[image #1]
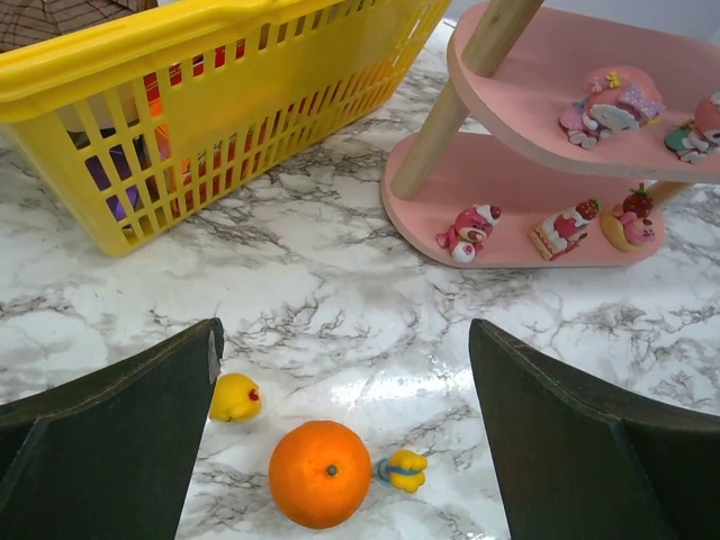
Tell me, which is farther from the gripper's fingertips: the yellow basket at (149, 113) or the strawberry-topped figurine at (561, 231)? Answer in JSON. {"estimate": "strawberry-topped figurine"}
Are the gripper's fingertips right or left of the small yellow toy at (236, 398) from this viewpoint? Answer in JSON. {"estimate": "right"}
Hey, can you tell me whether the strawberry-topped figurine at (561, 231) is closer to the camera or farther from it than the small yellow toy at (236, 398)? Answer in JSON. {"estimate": "farther"}
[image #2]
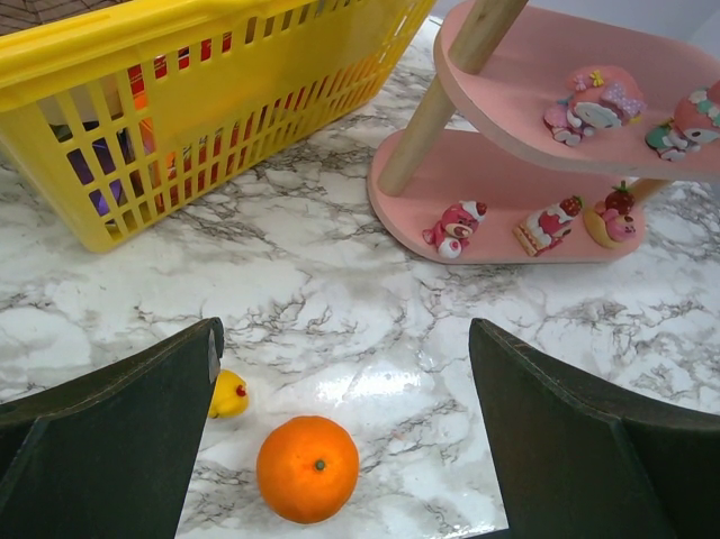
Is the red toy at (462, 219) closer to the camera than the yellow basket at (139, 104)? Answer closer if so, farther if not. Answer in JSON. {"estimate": "farther"}
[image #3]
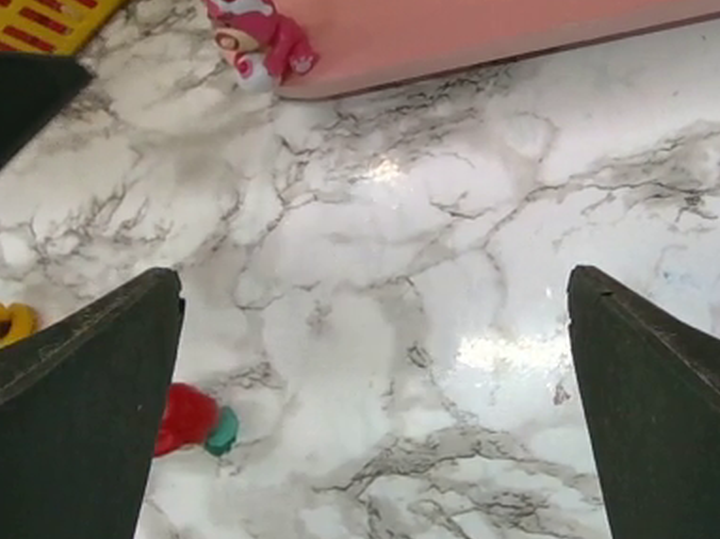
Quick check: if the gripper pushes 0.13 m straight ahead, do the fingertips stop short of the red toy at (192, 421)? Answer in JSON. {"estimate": false}
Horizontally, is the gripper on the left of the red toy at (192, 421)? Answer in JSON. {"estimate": false}
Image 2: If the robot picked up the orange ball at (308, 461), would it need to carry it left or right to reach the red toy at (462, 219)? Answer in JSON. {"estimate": "right"}
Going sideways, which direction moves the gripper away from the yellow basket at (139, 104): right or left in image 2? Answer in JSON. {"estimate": "right"}
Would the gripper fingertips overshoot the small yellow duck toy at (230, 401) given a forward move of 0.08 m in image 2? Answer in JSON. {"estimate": true}
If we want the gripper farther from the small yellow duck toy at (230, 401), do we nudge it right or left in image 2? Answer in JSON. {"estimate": "right"}
